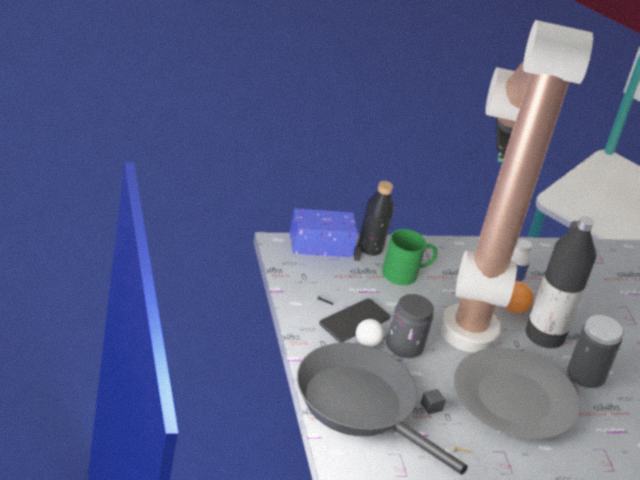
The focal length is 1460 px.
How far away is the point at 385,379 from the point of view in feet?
9.59

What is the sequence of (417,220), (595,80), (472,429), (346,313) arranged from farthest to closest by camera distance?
(595,80) > (417,220) > (346,313) > (472,429)

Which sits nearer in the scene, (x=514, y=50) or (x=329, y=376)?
(x=329, y=376)

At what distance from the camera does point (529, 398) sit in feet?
9.70

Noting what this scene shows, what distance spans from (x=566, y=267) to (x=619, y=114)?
4.672 feet

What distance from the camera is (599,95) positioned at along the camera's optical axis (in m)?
5.56

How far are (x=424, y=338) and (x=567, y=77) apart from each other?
24.73 inches

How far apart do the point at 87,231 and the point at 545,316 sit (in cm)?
177.1

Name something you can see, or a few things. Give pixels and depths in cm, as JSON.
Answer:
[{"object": "jar", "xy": [595, 351], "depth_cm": 295.5}, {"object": "ball", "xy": [370, 333], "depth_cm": 296.2}]

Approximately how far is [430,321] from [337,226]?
0.36m

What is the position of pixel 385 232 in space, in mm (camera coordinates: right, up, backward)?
(144, 16, -3213)

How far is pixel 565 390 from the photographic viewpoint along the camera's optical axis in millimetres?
2979

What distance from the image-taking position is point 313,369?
289.3 centimetres

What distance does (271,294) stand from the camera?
307.8 centimetres

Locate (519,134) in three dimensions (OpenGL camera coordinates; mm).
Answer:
(376, 199, -2762)

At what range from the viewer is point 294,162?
485.1 centimetres

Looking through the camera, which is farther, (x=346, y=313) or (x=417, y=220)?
(x=417, y=220)

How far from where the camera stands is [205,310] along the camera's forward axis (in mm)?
4189
